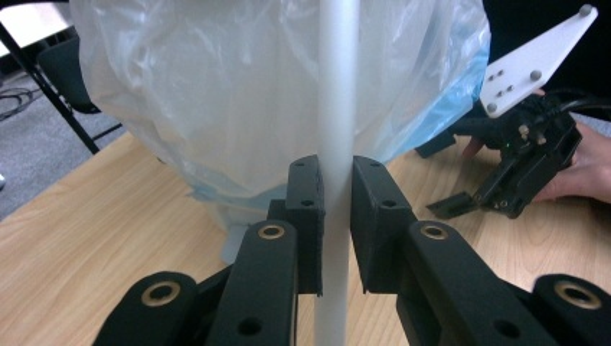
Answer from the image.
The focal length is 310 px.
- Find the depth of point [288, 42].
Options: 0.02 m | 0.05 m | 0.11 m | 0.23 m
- 0.11 m
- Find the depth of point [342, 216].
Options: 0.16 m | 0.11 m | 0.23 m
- 0.11 m
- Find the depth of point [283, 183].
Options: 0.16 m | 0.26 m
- 0.16 m
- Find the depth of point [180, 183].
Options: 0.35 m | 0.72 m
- 0.35 m
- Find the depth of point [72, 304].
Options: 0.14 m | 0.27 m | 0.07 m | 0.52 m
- 0.27 m
